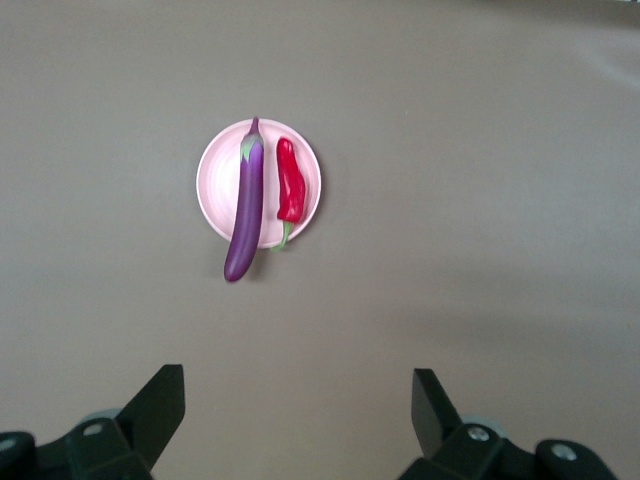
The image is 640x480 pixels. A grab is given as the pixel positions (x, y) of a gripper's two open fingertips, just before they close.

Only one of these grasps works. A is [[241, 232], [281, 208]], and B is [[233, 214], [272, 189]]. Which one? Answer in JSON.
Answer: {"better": "B", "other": "too_narrow"}

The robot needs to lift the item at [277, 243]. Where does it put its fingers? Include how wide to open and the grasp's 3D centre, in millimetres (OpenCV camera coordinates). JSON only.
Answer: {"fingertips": [[233, 211], [271, 186]], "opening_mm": 72, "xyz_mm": [-110, -71, 605]}

